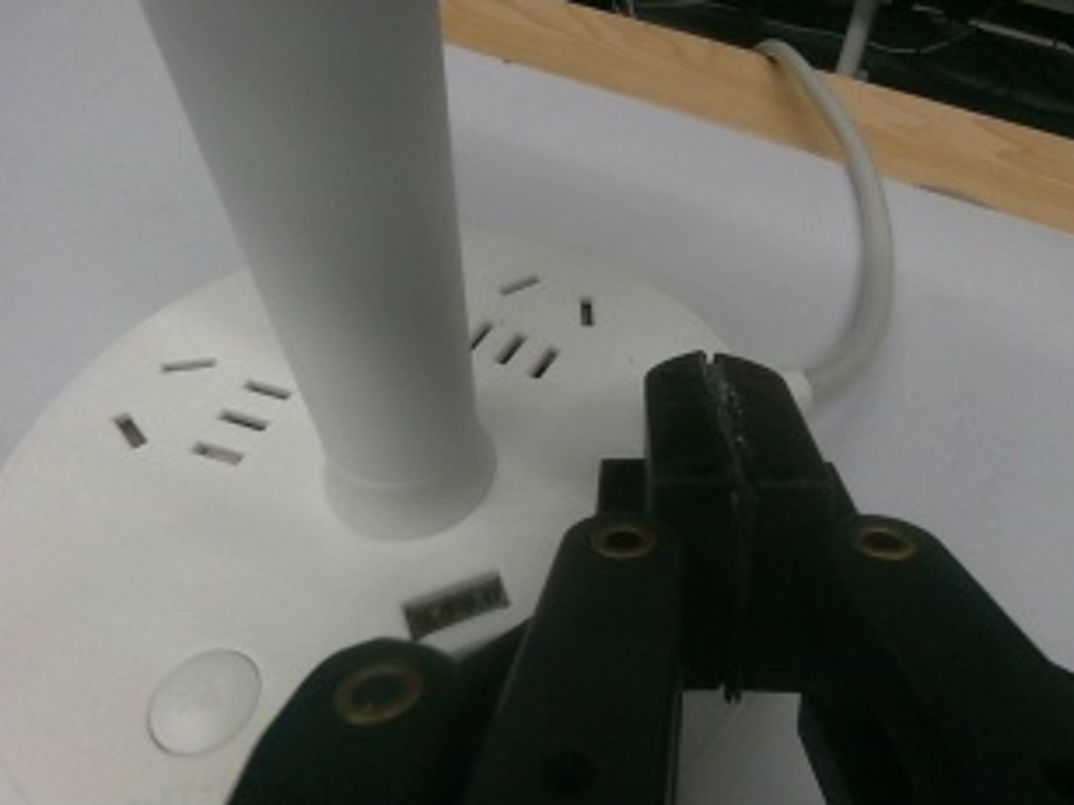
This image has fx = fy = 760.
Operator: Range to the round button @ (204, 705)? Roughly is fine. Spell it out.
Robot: nine centimetres
